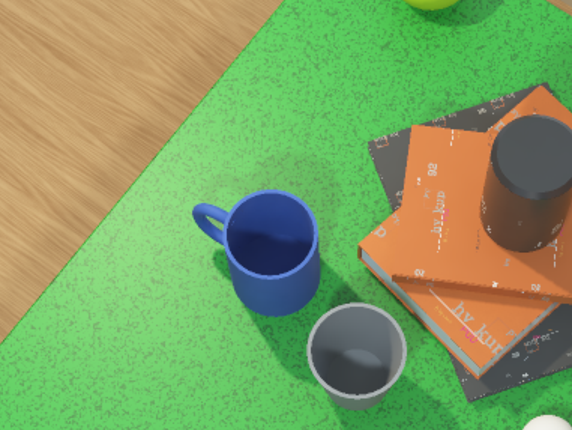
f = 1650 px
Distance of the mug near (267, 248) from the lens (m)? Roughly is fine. 1.4
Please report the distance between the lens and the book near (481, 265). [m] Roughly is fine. 1.3
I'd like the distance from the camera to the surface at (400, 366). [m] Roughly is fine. 1.2
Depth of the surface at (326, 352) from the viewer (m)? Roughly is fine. 1.3
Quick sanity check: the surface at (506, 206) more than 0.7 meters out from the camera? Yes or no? Yes
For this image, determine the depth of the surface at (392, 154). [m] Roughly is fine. 1.4
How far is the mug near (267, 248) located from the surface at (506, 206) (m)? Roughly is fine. 0.2
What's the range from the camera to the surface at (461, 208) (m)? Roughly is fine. 1.3
